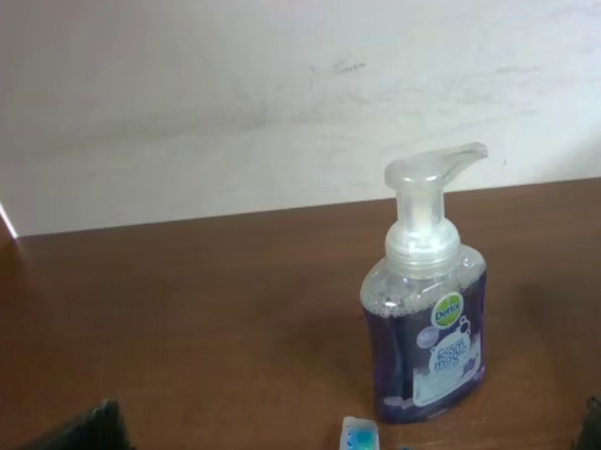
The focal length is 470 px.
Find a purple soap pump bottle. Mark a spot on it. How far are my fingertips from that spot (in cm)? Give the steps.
Where the fingertips would meet: pixel (351, 423), depth ≈ 9.5 cm
Purple soap pump bottle: pixel (420, 294), depth ≈ 25.4 cm
Ahead = object depth − fingertip depth = 25.4 − 9.5 = 15.9 cm
Right of the fingertips ≈ 3.6 cm
Down from the fingertips ≈ -1.4 cm
Total distance = √(ahead² + right² + down²) = √(15.9² + 3.6² + (-1.4)²) = 16.4 cm
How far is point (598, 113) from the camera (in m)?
0.562
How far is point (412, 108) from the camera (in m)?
0.570
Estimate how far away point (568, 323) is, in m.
0.368
